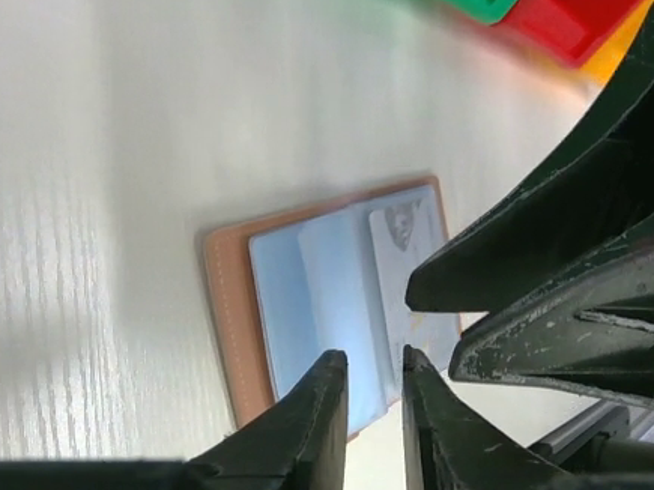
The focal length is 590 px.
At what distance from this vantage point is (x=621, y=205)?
0.595 ft

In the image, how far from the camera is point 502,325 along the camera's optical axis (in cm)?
14.6

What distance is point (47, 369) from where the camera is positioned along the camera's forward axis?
16.9 centimetres

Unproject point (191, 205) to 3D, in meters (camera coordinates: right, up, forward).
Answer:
(-0.046, 0.013, 0.207)

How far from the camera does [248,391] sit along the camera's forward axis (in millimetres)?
213

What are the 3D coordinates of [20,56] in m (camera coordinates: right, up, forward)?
(-0.083, 0.051, 0.169)

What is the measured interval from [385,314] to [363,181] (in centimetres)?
6.3

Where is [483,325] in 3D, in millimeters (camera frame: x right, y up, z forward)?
(40, -21, 149)

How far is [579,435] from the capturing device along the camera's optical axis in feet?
1.508

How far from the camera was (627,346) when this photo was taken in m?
0.157

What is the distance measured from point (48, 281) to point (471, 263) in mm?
123

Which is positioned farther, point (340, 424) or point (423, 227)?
point (423, 227)

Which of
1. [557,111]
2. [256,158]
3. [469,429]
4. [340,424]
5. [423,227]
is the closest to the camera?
[469,429]

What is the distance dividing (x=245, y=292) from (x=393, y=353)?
9.2 cm

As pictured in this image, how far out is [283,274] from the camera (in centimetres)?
22.5

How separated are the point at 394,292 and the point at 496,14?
0.507 feet

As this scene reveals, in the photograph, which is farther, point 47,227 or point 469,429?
point 47,227

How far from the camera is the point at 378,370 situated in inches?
10.43

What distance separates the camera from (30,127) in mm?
170

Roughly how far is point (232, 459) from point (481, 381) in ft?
0.298

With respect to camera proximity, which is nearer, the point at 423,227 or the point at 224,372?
the point at 224,372

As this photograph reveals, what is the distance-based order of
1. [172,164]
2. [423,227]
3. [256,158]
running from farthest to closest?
[423,227], [256,158], [172,164]
